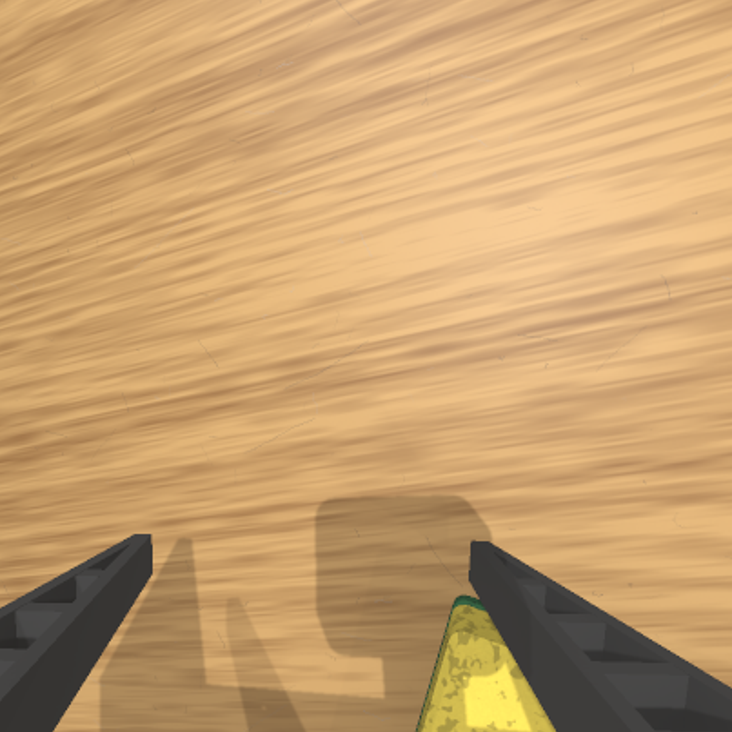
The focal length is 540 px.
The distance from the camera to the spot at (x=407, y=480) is 157 mm.
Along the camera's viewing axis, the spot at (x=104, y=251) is 180 mm out.
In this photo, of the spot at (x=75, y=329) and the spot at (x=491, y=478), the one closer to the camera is the spot at (x=491, y=478).
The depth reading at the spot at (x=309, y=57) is 166 mm.
